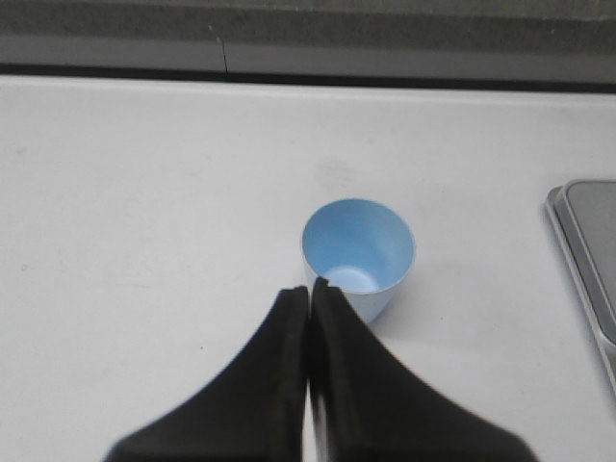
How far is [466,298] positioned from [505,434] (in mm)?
332

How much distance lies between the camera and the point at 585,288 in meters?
0.357

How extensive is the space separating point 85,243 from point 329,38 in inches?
11.84

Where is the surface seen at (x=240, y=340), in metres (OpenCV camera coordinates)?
(-0.051, 0.097, 0.352)

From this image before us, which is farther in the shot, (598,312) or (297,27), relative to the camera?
(297,27)

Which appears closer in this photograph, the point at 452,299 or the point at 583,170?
the point at 452,299

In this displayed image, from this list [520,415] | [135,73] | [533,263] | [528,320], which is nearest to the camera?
[520,415]

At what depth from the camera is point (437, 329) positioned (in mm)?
360

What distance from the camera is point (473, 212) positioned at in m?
0.427

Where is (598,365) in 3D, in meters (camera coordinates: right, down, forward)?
(0.210, 0.113, 0.346)

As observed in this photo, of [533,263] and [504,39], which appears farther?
[504,39]

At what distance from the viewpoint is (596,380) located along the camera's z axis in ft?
1.114

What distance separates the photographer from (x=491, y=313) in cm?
36.9

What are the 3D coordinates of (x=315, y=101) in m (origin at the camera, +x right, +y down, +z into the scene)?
(0.007, -0.118, 0.514)

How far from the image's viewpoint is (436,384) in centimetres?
33.6

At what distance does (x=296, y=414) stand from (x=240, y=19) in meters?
0.451

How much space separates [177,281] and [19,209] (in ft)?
0.539

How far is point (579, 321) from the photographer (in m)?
0.366

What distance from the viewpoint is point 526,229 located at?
417 mm

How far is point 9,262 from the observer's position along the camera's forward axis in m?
0.387

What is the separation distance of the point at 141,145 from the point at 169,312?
7.30 inches

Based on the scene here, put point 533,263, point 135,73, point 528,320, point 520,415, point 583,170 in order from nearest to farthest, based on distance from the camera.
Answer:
point 520,415 < point 528,320 < point 533,263 < point 583,170 < point 135,73

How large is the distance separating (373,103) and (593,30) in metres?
0.220
